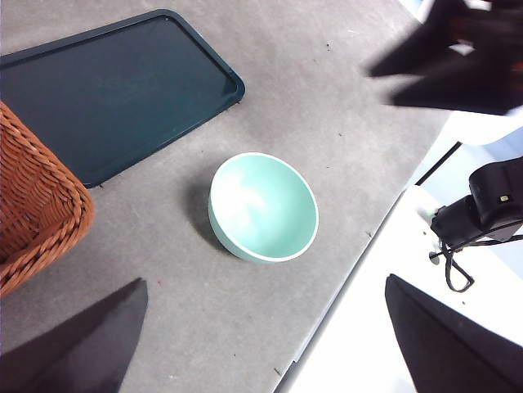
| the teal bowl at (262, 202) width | 4.7 in |
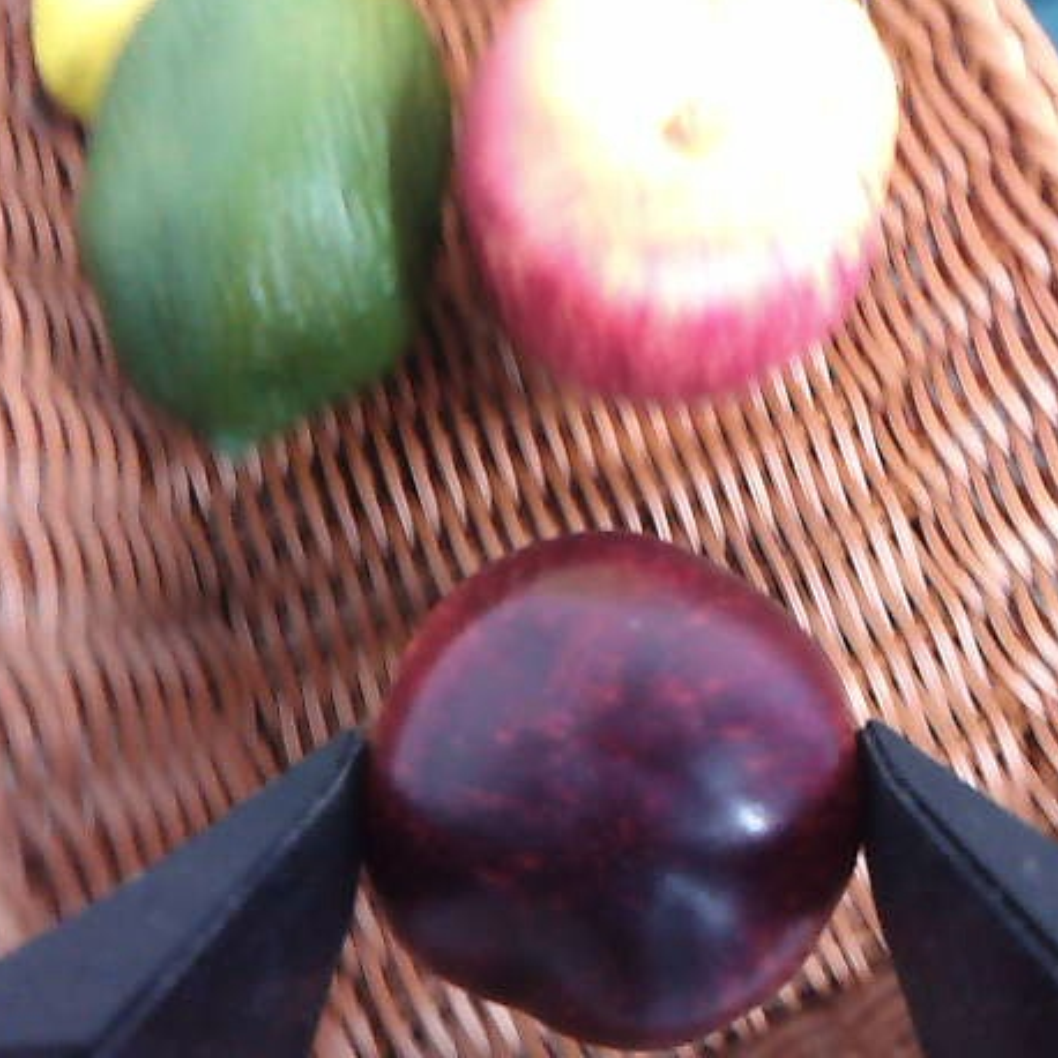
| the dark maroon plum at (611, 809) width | 2.0 in |
